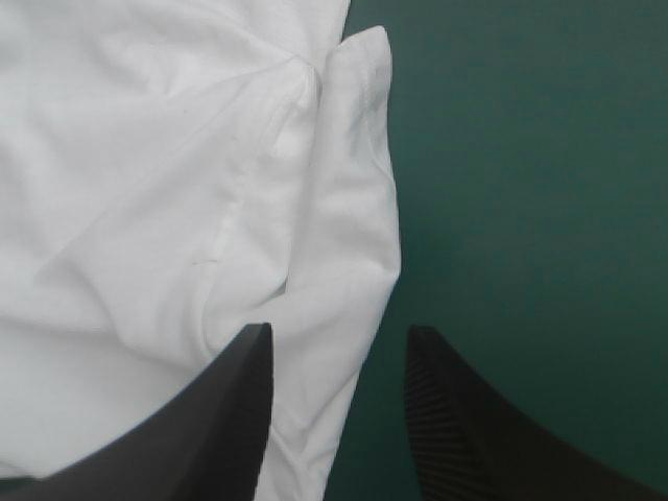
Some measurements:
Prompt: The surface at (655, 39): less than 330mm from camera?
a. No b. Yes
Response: b

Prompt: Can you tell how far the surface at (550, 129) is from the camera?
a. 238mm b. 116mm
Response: a

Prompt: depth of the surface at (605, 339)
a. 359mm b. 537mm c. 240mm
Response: c

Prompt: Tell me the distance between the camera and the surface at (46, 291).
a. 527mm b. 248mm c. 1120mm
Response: b

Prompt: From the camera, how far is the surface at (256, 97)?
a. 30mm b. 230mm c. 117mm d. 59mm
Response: b

